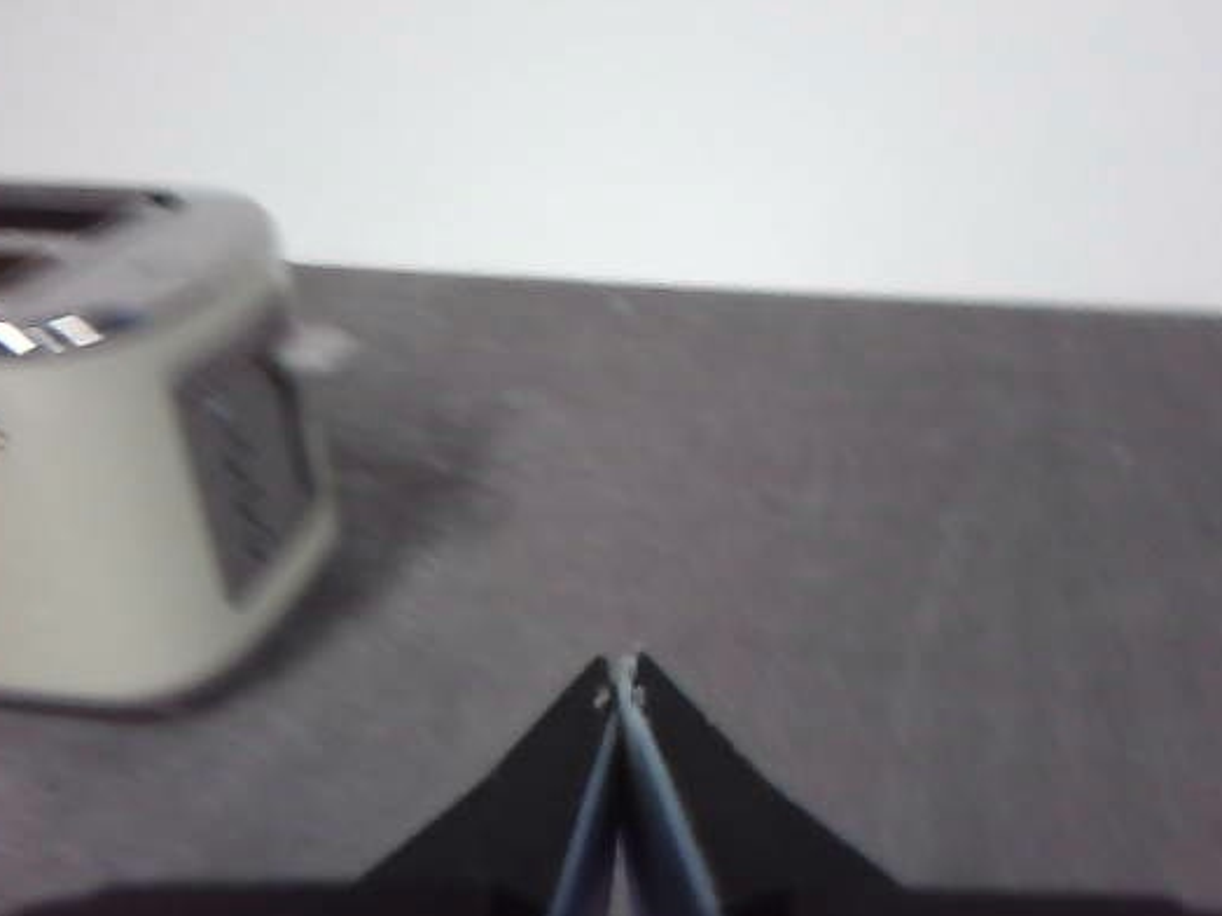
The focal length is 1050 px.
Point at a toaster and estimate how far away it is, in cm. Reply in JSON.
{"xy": [78, 487], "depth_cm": 36.0}
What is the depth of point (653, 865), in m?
0.104
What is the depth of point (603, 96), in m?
0.735
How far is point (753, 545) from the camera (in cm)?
52.1
